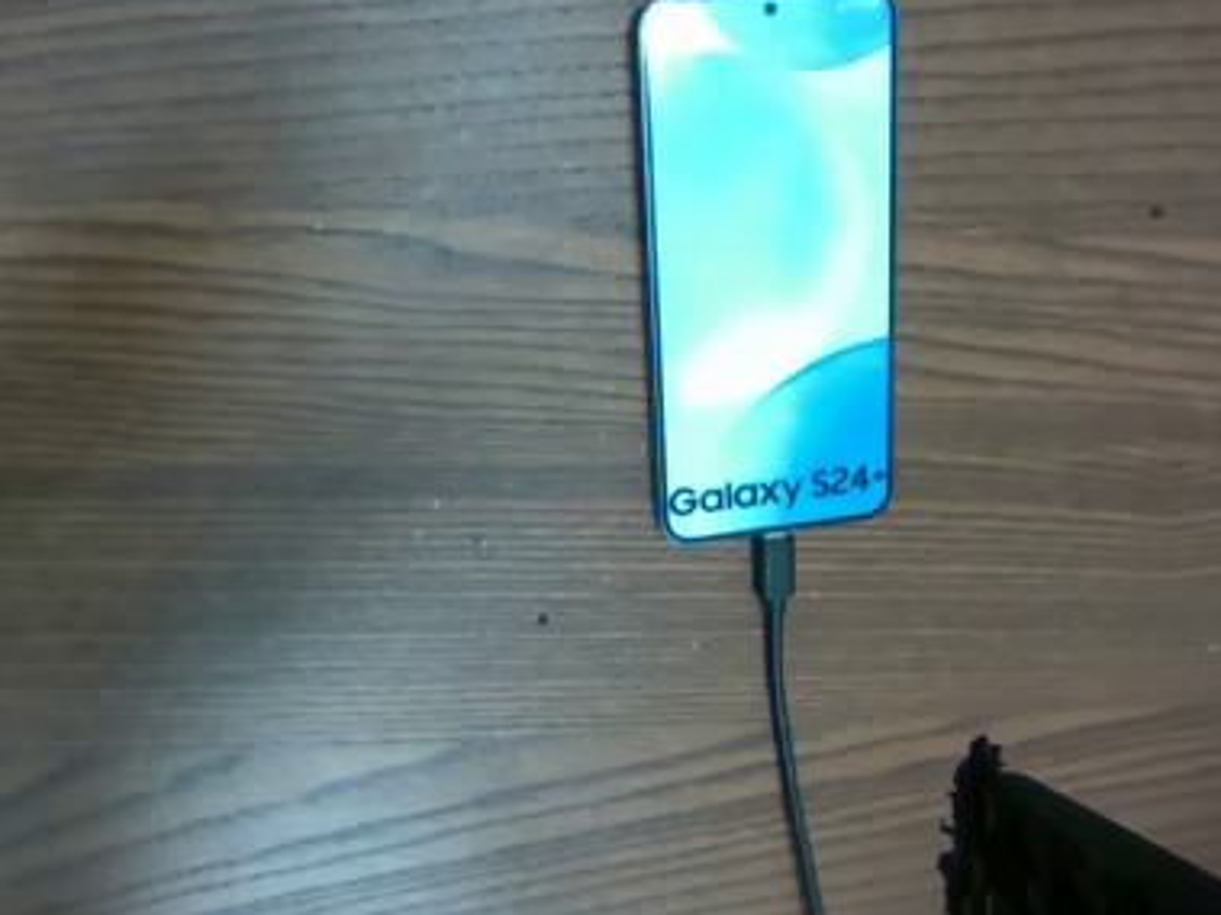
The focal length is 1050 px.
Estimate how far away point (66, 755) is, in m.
0.316
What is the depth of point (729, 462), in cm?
31.8
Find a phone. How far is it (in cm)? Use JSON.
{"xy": [765, 59], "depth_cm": 29.0}
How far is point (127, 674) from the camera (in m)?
0.313
